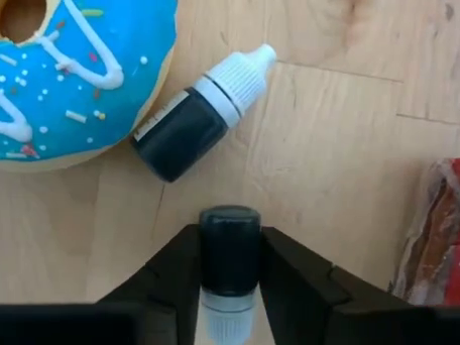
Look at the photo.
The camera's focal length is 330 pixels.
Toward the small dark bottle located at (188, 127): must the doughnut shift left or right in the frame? Right.
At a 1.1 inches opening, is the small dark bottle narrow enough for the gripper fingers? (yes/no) Yes.
